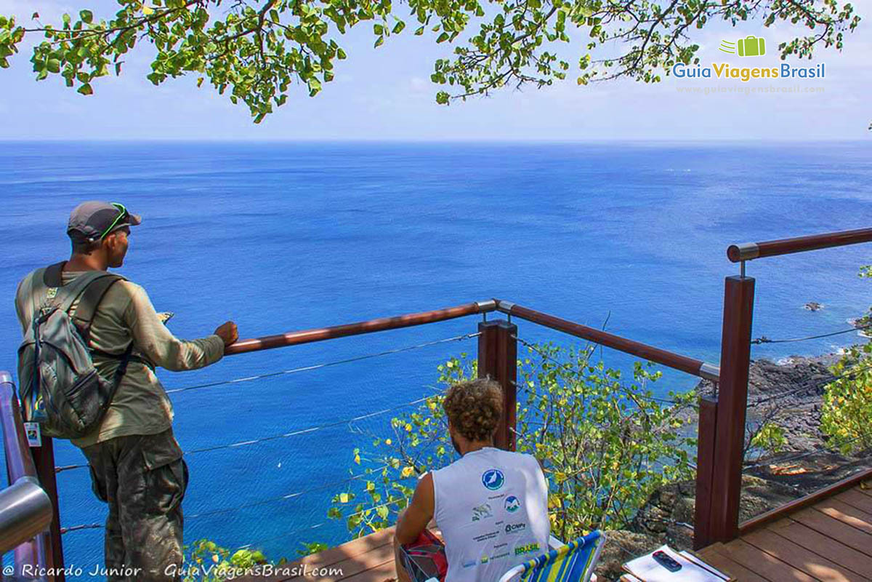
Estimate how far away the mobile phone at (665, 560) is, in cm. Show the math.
Edge pixels: (654, 552), (679, 570)
Actual size across the view: about 11.1 cm
Size in the image = sqrt((679 - 654)^2 + (570 - 552)^2) = 31 px
Focal length: about 730 px
Depth = focal length * actual size / size in the image = 730 * 11.1 / 31 = 261.4 cm
